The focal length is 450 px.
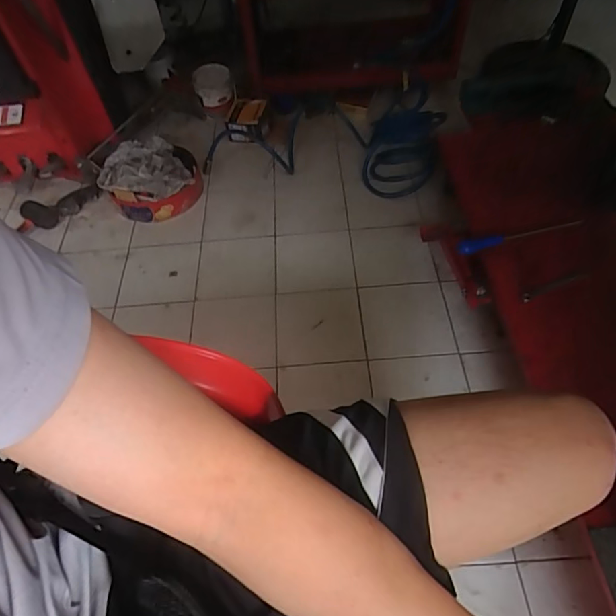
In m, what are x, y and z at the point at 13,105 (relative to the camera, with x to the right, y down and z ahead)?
(-0.698, -0.481, 1.070)

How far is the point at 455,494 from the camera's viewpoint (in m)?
0.33

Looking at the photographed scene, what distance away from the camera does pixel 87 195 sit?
4.127 ft

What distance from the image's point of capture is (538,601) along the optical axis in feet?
2.33

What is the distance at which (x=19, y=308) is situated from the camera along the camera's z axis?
18.7 centimetres

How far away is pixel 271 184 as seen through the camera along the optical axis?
48.81 inches

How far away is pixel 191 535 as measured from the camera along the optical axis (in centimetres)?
26.6

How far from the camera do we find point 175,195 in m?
1.16

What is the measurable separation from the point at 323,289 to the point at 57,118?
2.745 ft

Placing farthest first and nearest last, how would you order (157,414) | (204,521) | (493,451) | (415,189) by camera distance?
(415,189), (493,451), (204,521), (157,414)

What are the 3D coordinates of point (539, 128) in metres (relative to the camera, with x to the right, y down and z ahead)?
(0.524, -0.408, 1.023)

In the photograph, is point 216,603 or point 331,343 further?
point 331,343

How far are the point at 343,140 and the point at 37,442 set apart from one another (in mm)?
1172

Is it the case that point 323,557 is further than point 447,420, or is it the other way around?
point 447,420

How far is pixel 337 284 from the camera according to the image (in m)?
1.07

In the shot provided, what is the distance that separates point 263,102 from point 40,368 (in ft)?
4.16

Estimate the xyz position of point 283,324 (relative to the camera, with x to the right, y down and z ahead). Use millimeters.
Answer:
(-56, 38, 1032)

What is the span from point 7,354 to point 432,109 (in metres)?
1.20

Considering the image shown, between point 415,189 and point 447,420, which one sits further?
point 415,189

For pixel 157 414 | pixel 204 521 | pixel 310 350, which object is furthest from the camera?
pixel 310 350

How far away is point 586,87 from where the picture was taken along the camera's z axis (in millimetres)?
999

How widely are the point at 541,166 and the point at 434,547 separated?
3.069ft

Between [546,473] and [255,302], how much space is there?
806 millimetres
